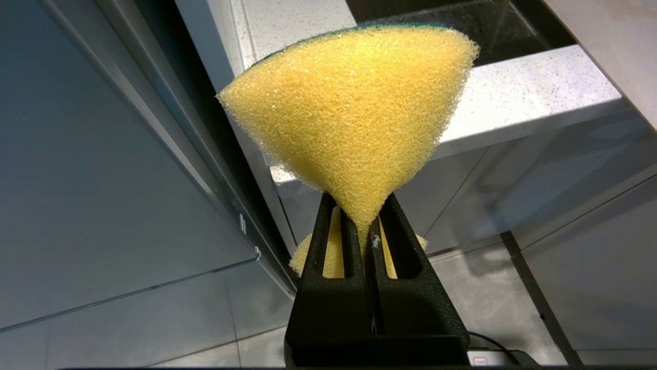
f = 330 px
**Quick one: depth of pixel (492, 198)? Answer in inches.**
Close to 27.1 in.

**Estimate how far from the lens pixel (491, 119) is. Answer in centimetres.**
About 41.3 cm.

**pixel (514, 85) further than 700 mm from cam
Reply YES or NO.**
NO

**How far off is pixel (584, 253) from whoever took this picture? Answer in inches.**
Its depth is about 32.8 in.

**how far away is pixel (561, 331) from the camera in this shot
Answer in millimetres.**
Roughly 1009 mm from the viewpoint.

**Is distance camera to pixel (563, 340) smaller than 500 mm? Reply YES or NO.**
NO

